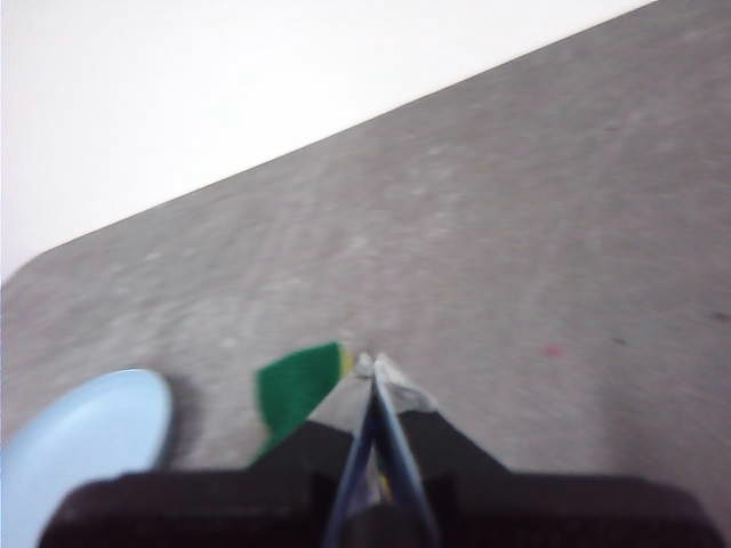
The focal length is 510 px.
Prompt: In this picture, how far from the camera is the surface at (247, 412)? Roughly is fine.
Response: 0.39 meters

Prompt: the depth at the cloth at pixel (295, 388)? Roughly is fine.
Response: 0.34 meters

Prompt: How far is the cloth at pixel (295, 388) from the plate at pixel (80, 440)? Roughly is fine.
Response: 0.23 meters

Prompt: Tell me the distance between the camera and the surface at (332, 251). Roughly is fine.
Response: 0.52 meters

